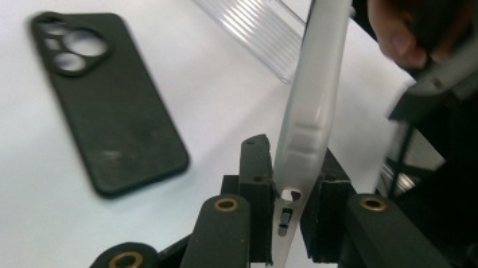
- the matte black phone case at pixel column 124, row 132, width
Measure in meters.
- around 0.073 m
- Give me the depth of the matte black phone case at pixel column 124, row 132. Measure in meters.
- around 0.229 m
